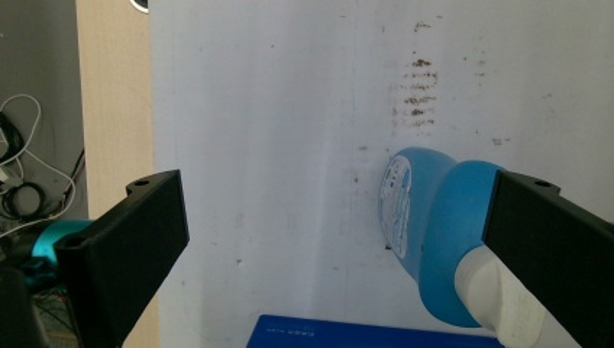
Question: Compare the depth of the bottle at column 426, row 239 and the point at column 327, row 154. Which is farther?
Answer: Comparing the bottle at column 426, row 239 with the point at column 327, row 154, the object at greater depth is the point at column 327, row 154.

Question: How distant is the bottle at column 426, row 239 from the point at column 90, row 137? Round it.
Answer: distance from the point at column 90, row 137 to the bottle at column 426, row 239 is roughly 14 in

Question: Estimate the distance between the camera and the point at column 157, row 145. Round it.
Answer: The camera is separated from the point at column 157, row 145 by 13 in.

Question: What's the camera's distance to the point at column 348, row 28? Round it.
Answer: In camera coordinates, the point at column 348, row 28 has a depth of 11 in.

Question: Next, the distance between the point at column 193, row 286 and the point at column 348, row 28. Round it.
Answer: Taking depth into account, the point at column 193, row 286 and the point at column 348, row 28 are 12 in apart.

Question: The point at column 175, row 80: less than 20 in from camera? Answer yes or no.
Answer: yes

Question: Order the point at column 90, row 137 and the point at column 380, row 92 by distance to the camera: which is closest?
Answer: The nearer to the camera, of the point at column 90, row 137 and the point at column 380, row 92, is the point at column 380, row 92.

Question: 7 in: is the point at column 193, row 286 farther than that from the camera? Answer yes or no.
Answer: yes

